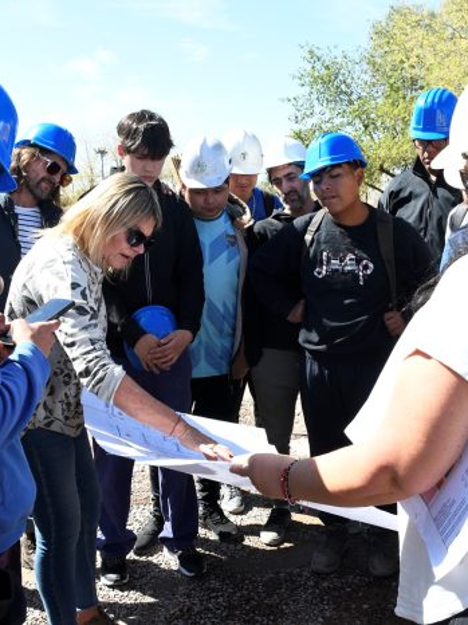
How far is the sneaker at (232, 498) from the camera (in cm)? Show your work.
Opposite edges: (231, 486), (231, 515)
Physical span across the view ≈ 19.0 cm
Apparent span = 515 − 486 = 29 px
Focal length ≈ 710 px
Depth = focal length × physical span ÷ apparent span = 710 × 19.0 ÷ 29 = 465.2 cm
